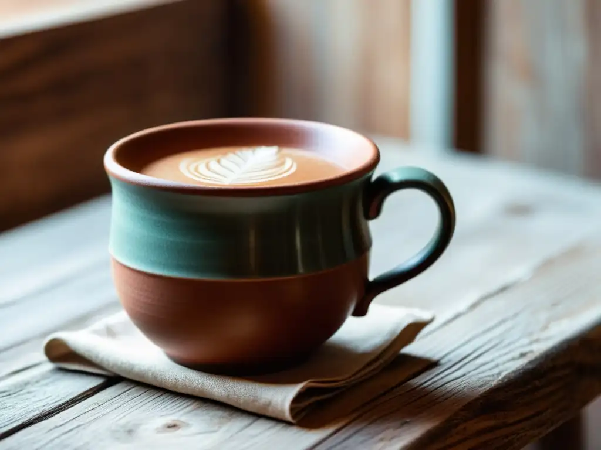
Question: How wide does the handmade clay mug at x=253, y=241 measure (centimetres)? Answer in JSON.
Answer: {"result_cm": 12.4}

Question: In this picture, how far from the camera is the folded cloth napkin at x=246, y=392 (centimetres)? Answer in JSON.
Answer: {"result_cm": 50.1}

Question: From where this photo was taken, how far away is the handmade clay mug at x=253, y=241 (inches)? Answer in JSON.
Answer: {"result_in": 19.1}

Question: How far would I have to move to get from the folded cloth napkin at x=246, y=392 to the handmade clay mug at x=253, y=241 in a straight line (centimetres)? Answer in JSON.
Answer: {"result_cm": 5.8}

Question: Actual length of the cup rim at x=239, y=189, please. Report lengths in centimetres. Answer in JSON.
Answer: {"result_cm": 9.8}

